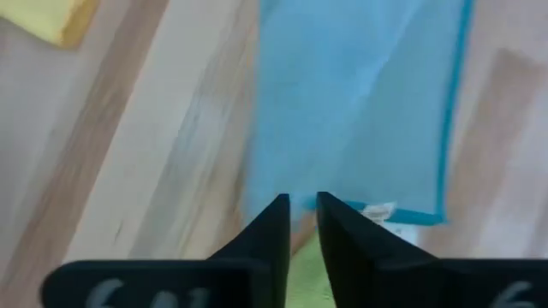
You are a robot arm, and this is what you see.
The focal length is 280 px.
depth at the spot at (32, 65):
19.8 cm
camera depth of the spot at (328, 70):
22.1 cm
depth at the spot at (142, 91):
20.6 cm
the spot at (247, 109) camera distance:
21.5 cm
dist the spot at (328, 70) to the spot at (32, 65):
21.9 cm
